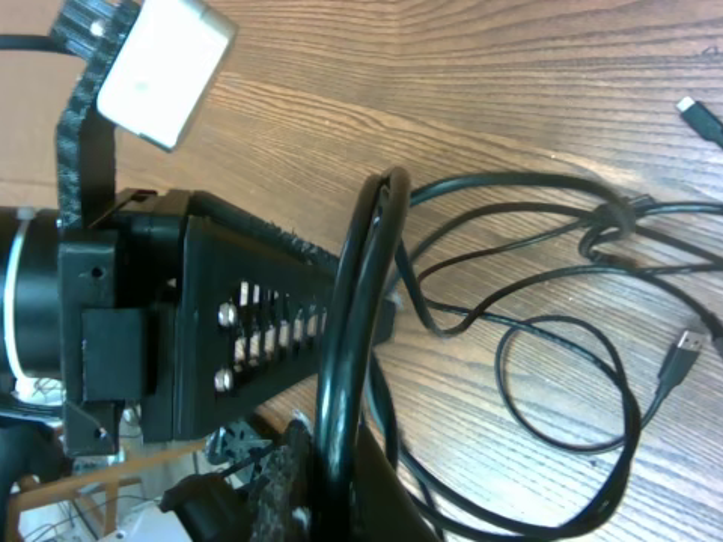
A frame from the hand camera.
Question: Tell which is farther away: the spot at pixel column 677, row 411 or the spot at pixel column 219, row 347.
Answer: The spot at pixel column 677, row 411.

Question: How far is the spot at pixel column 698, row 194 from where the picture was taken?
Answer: 12.4 inches.

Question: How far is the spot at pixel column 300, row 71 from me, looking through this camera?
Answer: 20.6 inches.

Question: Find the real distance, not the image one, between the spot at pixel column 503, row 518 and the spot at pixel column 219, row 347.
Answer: 12.9 inches.

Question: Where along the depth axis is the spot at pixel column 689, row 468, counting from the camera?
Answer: 12.6 inches.

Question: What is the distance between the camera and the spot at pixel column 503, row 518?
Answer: 15.0 inches.

